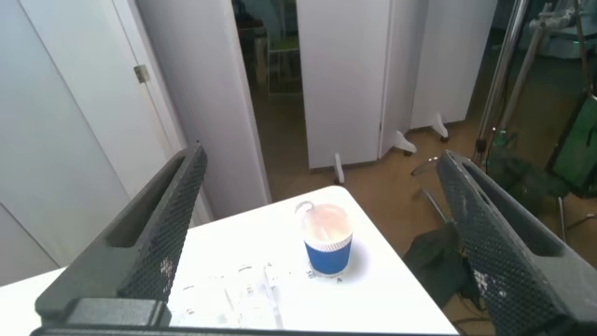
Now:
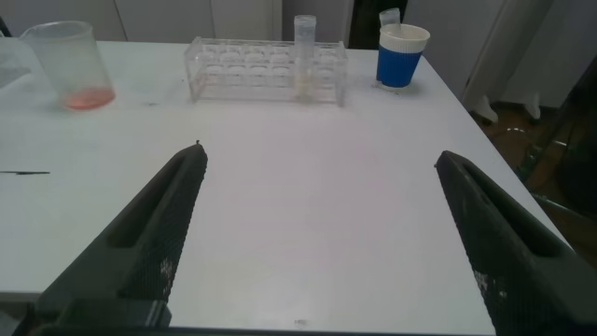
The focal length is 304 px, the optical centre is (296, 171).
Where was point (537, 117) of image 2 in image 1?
[446, 135]
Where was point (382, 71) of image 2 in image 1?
[317, 264]
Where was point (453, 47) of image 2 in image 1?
[357, 101]
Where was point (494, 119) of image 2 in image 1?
[413, 150]
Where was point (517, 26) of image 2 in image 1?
[403, 69]
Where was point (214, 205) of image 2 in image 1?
out of view
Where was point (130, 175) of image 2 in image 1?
out of view
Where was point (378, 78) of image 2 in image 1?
[314, 268]
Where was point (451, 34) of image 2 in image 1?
[351, 91]
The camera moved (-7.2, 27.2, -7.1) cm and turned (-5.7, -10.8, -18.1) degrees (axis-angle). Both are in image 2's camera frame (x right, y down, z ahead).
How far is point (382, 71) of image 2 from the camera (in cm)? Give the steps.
Match in image 1: (317, 264)
Lens distortion: small
Without the rotation = (317, 264) rotated by (5.7, 10.8, 18.1) degrees = (348, 245)
Shift in y = 245 − 71 = 174 px
Pixels from centre = 245 − 171 = 74 px
Depth = (focal length × move down − pixels from centre × move ahead) / shift = (304 × 27.2 − 74 × (-7.1)) / 174 = (8268.8 − (-525.4)) / 174 = 8794.2 / 174 = 50.5 cm
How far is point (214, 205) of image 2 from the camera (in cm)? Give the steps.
Match in image 1: out of view, so can't triangulate
Depth ≈ 32.1 cm
